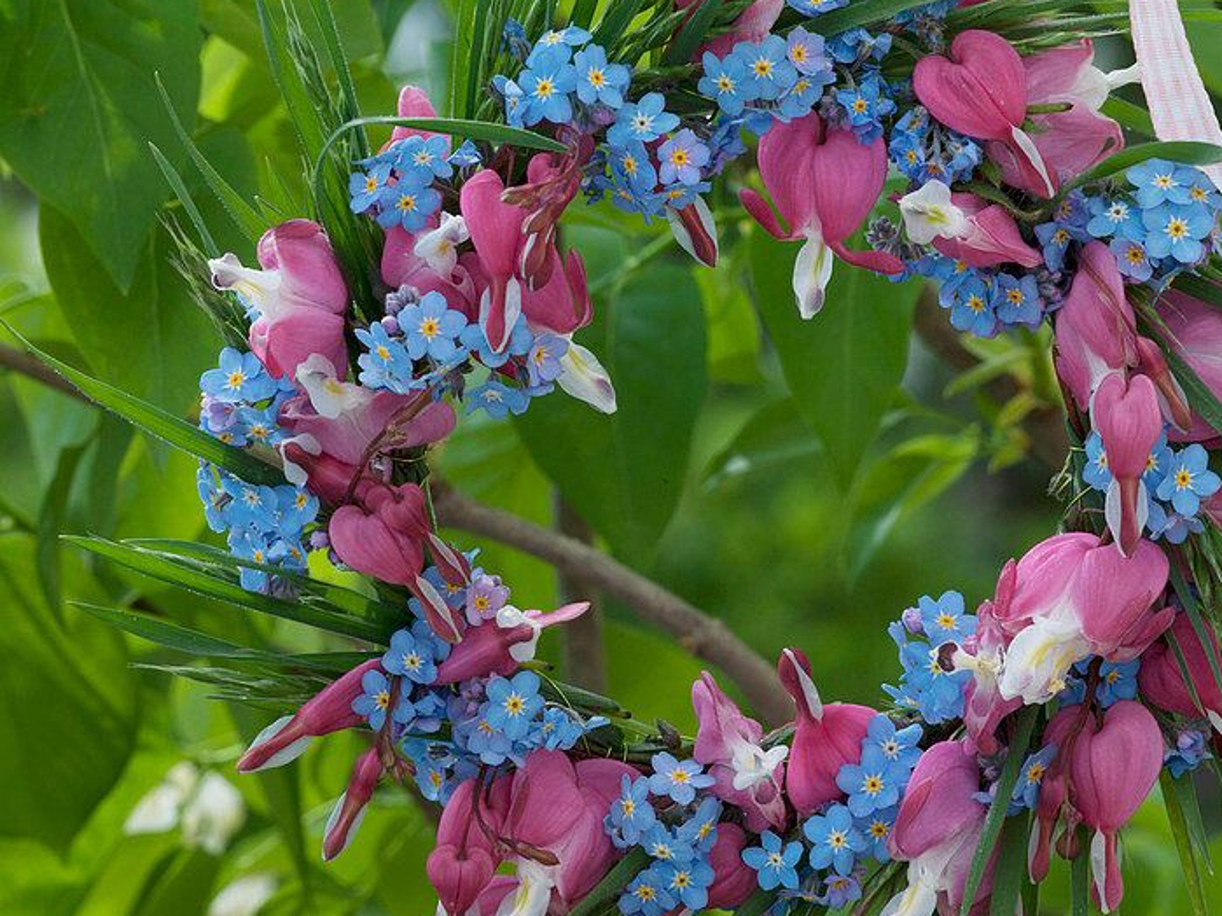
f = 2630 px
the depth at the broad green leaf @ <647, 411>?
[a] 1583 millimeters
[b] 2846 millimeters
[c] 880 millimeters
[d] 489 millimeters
d
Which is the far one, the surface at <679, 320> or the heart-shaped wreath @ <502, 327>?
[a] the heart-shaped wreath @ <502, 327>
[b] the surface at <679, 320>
b
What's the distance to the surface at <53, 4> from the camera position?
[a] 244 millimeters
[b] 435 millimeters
b
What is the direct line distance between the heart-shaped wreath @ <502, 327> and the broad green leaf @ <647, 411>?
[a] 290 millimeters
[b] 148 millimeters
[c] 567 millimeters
b
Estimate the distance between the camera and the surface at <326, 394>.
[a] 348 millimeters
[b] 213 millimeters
a
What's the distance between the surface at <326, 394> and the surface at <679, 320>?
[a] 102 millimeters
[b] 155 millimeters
b
